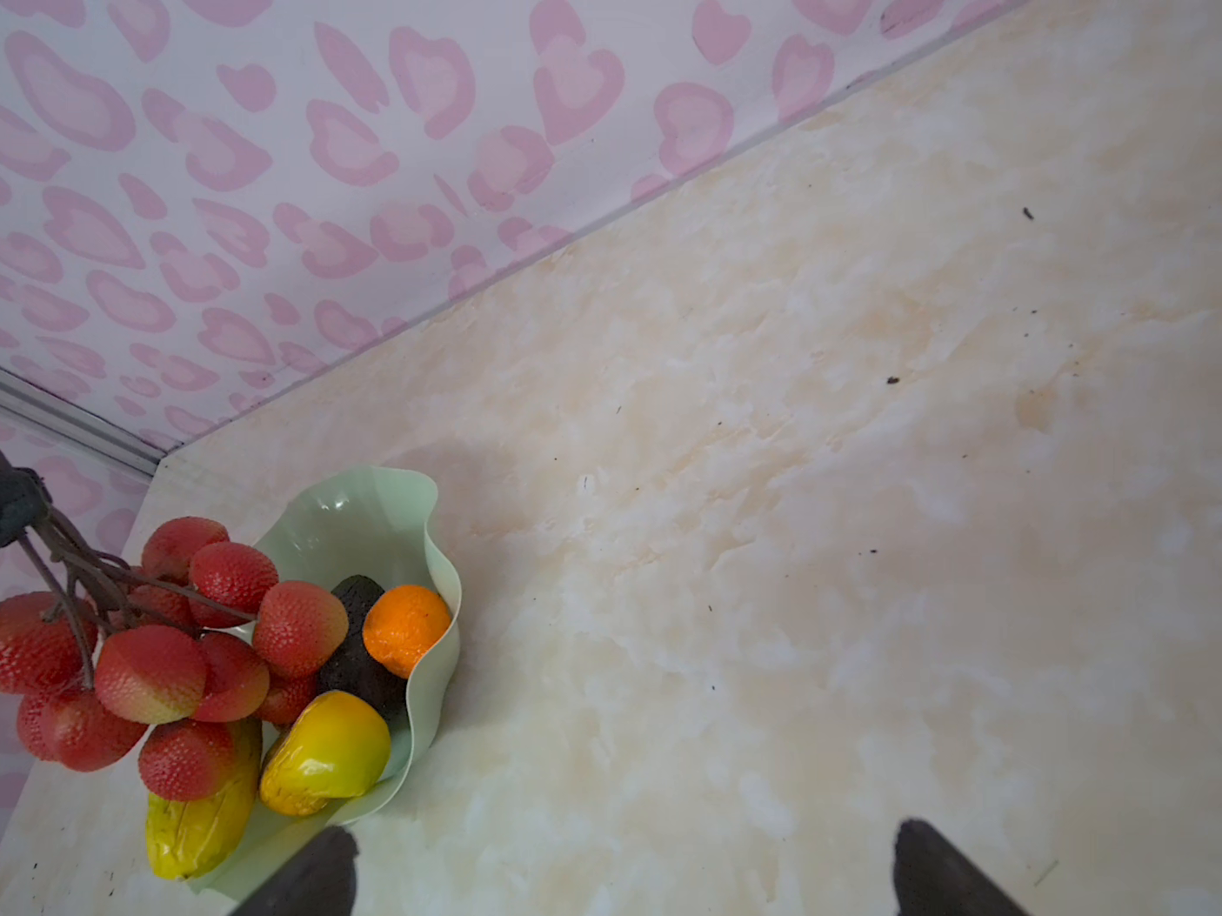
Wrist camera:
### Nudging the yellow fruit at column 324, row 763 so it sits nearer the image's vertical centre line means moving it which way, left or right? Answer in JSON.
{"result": "right"}

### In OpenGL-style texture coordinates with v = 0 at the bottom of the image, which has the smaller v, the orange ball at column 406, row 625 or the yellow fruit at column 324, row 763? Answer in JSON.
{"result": "the yellow fruit"}

